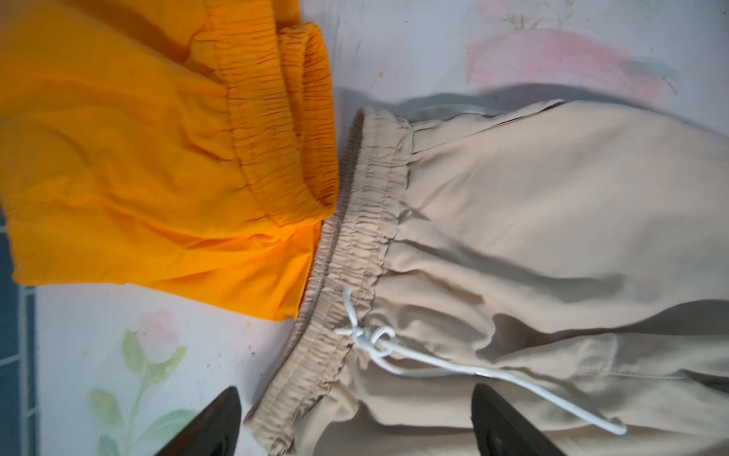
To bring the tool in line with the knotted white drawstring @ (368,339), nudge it right.
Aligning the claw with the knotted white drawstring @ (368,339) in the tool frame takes 1 cm right and 7 cm down.
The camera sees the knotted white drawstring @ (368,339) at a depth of 20 cm.
